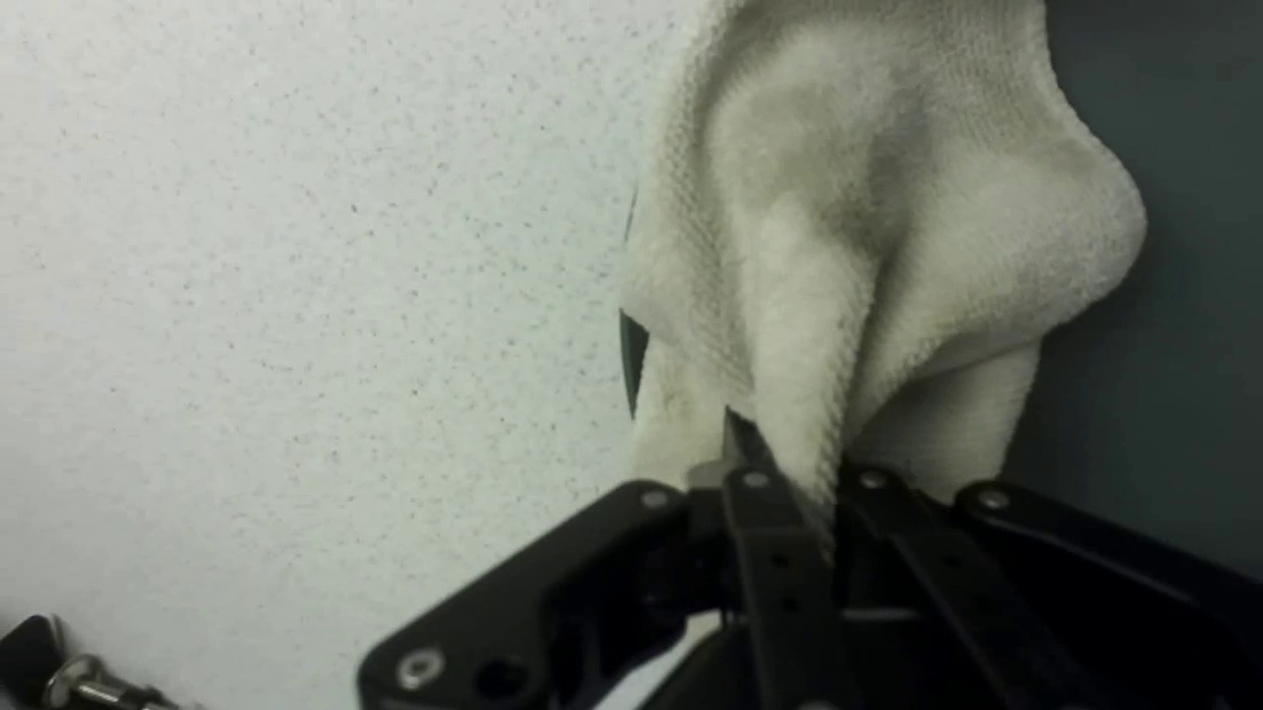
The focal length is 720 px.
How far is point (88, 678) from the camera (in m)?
0.400
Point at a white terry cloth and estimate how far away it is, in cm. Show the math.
Position in the image: (888, 218)
Endpoints: (627, 251), (1137, 251)
Size in the image = 1137 - 627 = 510 px
Real size: about 11.1 cm
Depth = focal length * real size / size in the image = 720 * 11.1 / 510 = 15.7 cm
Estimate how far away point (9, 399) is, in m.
0.359
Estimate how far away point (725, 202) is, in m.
0.163
